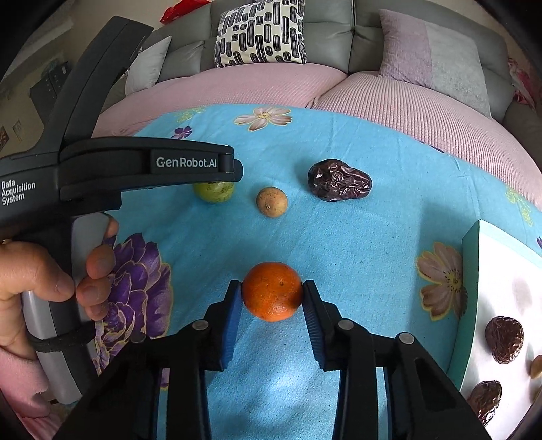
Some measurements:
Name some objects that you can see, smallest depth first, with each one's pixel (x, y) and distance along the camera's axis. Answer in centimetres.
dark brown dried date: [330, 180]; 15.6 cm
small brown longan: [271, 201]; 16.5 cm
green round fruit: [216, 192]; 17.5 cm

